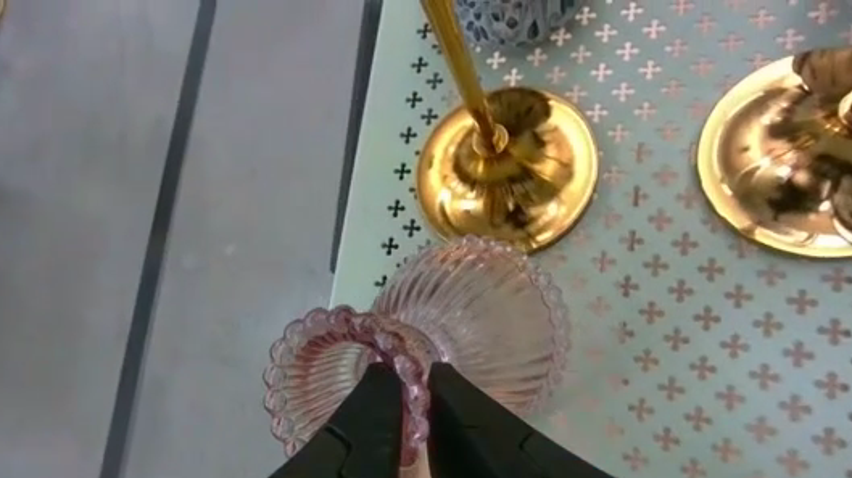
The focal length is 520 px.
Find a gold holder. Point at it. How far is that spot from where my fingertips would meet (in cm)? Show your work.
Where the fingertips would meet: at (413, 385), depth: about 11.0 cm
Gold holder: at (509, 153), depth: about 17.8 cm
Forward = object depth - fingertip depth = 17.8 - 11.0 = 6.8 cm
Right of the fingertips: about 3.9 cm
Down from the fingertips: about -6.7 cm
Total distance = sqrt(forward^2 + right^2 + down^2) = sqrt(6.8^2 + 3.9^2 + (-6.7)^2) = 10.3 cm
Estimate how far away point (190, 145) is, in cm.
163.8
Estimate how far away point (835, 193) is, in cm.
14.7
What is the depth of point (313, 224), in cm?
141.1
